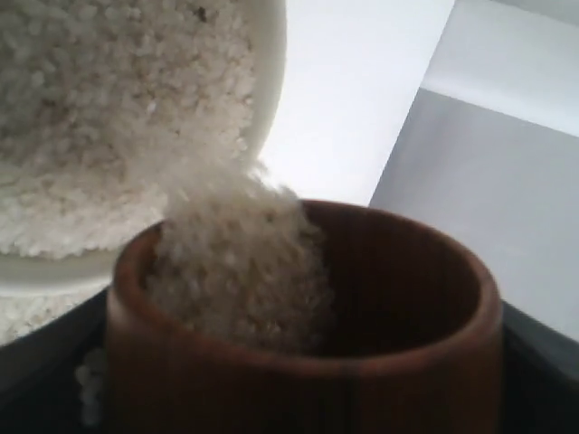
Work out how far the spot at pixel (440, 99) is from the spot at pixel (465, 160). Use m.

Around 0.063 m.

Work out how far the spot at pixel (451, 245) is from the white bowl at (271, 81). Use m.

Around 0.090 m.

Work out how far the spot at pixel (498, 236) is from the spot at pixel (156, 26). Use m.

Around 0.368 m.

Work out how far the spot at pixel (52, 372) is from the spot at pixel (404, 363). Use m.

Around 0.054 m.

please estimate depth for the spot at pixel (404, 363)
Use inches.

Around 2.4 in.

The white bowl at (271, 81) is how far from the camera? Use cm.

Around 16.2 cm.

